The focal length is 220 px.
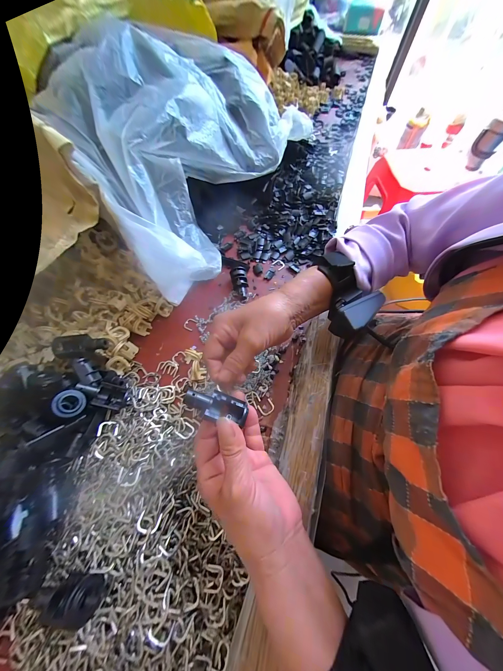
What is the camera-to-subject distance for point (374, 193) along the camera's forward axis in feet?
5.408

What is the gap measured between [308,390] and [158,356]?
212 millimetres

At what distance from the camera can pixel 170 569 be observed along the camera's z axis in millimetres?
187

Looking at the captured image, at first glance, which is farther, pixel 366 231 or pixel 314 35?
pixel 314 35

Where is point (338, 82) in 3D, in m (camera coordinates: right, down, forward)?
(0.288, -0.840, 0.730)

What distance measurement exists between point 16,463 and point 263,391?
0.819 feet

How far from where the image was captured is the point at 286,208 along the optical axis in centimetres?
43.6

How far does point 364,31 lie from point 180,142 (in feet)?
4.036

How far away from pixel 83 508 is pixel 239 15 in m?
0.920

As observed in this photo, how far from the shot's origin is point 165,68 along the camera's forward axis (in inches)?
11.68

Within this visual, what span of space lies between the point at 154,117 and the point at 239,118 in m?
0.194

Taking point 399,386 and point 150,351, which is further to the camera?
point 150,351

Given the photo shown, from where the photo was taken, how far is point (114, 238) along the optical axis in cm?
32.9

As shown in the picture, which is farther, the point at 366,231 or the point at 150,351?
the point at 150,351

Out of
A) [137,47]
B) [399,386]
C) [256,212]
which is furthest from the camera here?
[256,212]

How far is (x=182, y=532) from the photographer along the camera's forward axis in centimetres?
20.9

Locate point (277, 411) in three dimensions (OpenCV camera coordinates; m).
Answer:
(0.033, 0.096, 0.278)

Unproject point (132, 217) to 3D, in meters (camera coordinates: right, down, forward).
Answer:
(-0.142, -0.141, 0.263)

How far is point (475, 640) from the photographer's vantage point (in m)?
0.097

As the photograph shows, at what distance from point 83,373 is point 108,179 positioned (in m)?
0.248

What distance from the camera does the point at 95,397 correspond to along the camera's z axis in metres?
0.248

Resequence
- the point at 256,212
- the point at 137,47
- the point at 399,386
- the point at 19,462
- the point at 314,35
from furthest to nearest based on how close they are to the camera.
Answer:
the point at 314,35, the point at 256,212, the point at 137,47, the point at 19,462, the point at 399,386

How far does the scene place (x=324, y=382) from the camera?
0.281m
